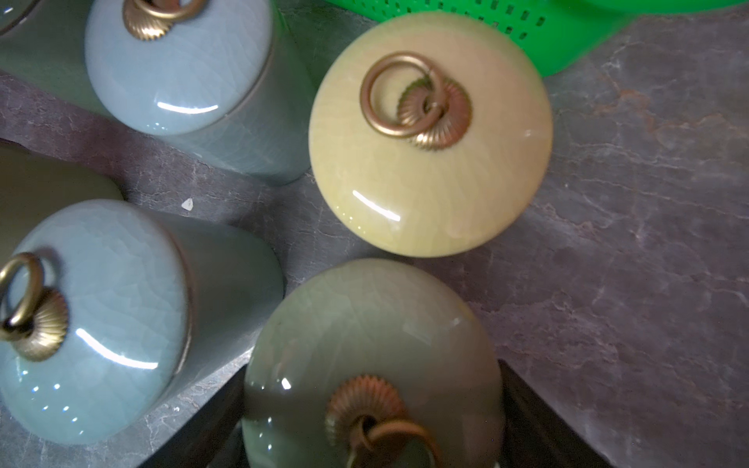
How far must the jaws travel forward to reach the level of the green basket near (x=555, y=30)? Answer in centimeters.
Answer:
8.1 centimeters
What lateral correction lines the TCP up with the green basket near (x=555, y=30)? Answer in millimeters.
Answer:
83 millimeters right
